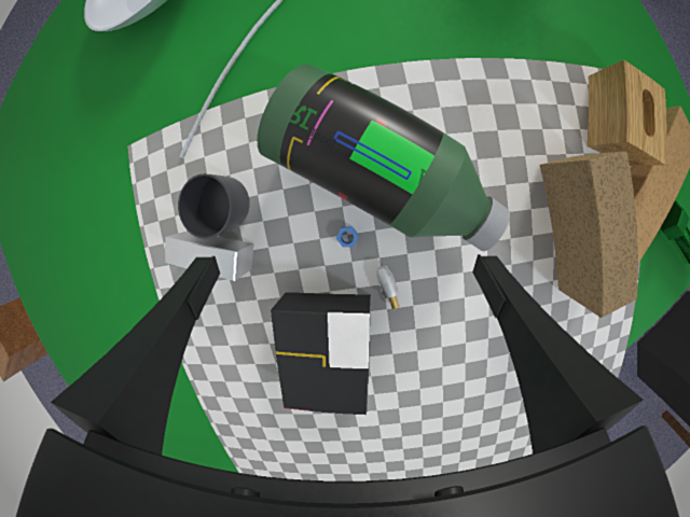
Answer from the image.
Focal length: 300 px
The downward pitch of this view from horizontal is 75°.
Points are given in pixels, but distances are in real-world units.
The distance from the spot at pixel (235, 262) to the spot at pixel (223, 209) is 45 millimeters.
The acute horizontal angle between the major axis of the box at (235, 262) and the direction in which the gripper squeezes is 10°.
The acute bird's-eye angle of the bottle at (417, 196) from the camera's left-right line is 29°.
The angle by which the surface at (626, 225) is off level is 0°.
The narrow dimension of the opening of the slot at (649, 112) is 15 millimeters.
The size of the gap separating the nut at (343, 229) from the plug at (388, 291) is 22 millimeters.
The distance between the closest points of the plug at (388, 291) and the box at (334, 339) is 8 millimeters.
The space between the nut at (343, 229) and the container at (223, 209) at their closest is 66 millimeters.
